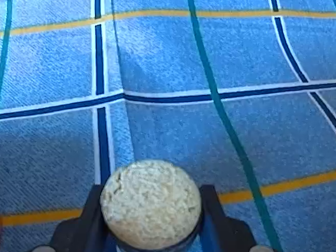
<question>Is the round pale puffed-rice cake at [151, 209]'s width under 1 centimeter?</question>
<answer>nope</answer>
<question>Tell me how far into the scene the round pale puffed-rice cake at [151, 209] sits, measured from the camera. Reply in plain English.</question>
<answer>10.0 centimeters from the camera.</answer>
